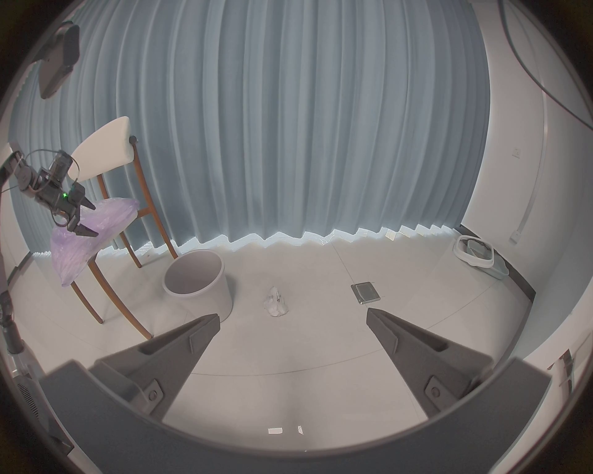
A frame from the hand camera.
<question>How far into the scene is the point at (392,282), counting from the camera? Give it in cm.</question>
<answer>74.9 centimeters</answer>
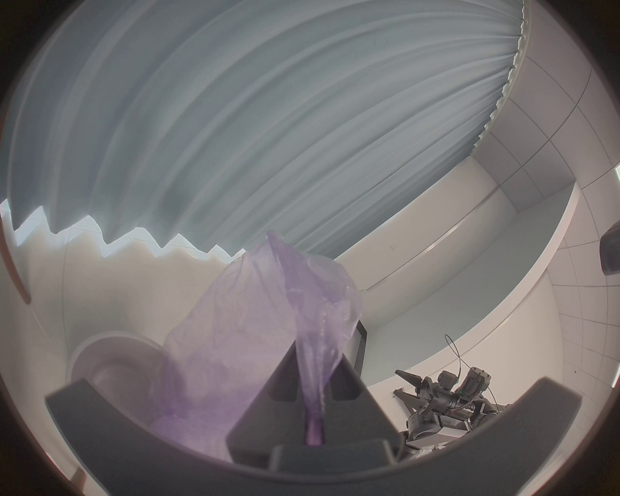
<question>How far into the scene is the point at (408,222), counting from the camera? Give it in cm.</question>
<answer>195.0 centimeters</answer>
